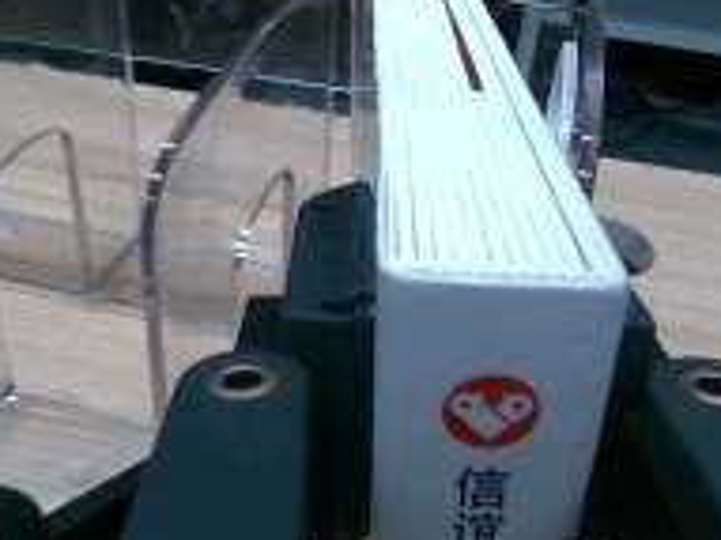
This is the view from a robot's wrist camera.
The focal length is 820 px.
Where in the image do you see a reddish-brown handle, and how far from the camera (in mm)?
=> No reddish-brown handle visible
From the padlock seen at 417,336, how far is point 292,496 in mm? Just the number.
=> Not in view
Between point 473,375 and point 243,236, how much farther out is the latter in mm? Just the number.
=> 152
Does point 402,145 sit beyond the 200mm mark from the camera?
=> Nope
